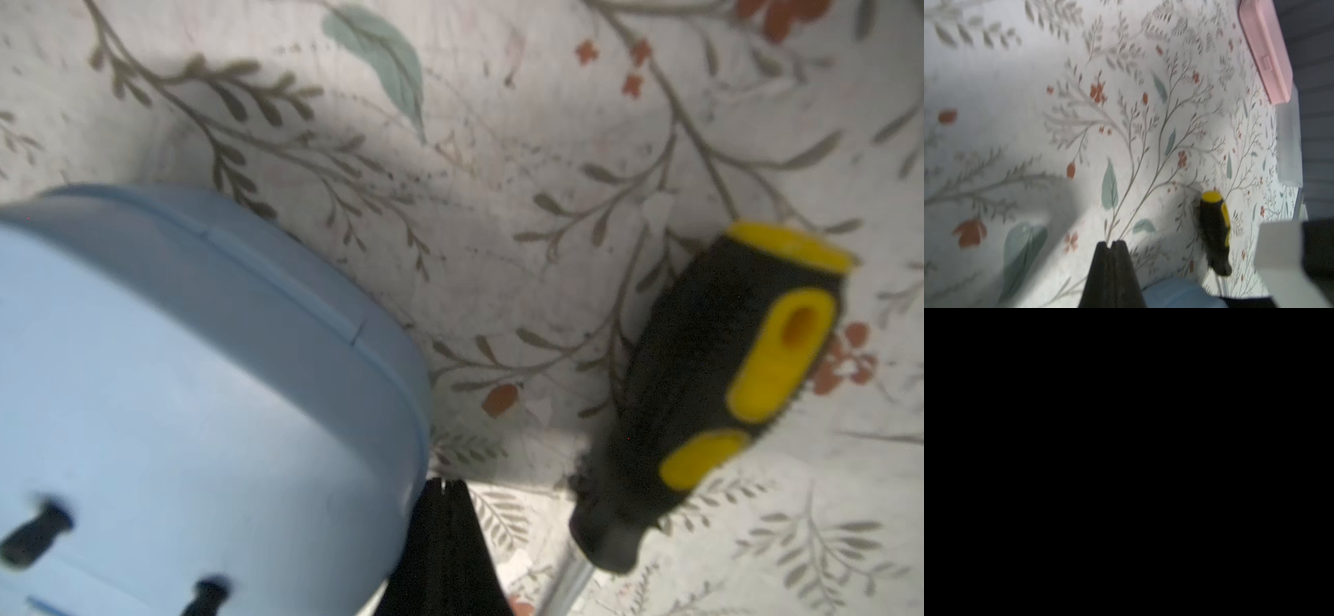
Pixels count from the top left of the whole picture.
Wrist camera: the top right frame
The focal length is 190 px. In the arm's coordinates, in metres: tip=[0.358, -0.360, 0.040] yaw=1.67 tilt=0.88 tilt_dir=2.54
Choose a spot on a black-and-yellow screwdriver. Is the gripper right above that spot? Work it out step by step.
Black-and-yellow screwdriver: pixel (1215, 232)
Going straight down, the gripper lands at: (1083, 238)
Gap right in the picture ≈ 0.131 m
Gap up in the picture ≈ -0.014 m, after correcting for the viewing angle (in raw pixels, the point is above the landing spot)
Picture right, in the arm's axes = (cos(yaw), sin(yaw)) = (cos(1.67), sin(1.67)) = (-0.099, 0.995)
Picture up, in the arm's axes = (-sin(yaw), cos(yaw)) = (-0.995, -0.099)
Move = gap right × picture right + gap up × picture up = 0.131 × (-0.099, 0.995) + (-0.014) × (-0.995, -0.099) = (0.001, 0.132) m
Goal = tip + move = (0.358, -0.360) + (0.001, 0.132) = (0.359, -0.228) m
Distance to move = √(0.001² + 0.132²) = 0.132 m
Lined up (within 0.02 m)? 0.132 ≥ 0.02, so no
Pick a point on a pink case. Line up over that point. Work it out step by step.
Pink case: pixel (1264, 39)
Going straight down, the gripper lands at: (1083, 238)
Gap right in the picture ≈ 0.309 m
Gap up in the picture ≈ 0.233 m
Picture right, in the arm's axes = (cos(yaw), sin(yaw)) = (cos(1.67), sin(1.67)) = (-0.099, 0.995)
Picture up, in the arm's axes = (-sin(yaw), cos(yaw)) = (-0.995, -0.099)
Move = gap right × picture right + gap up × picture up = 0.309 × (-0.099, 0.995) + 0.233 × (-0.995, -0.099) = (-0.262, 0.284) m
Goal = tip + move = (0.358, -0.360) + (-0.262, 0.284) = (0.096, -0.076) m
Distance to move = √((-0.262)² + 0.284²) = 0.386 m
Lined up before moving (within 0.02 m)? 0.386 ≥ 0.02, so no
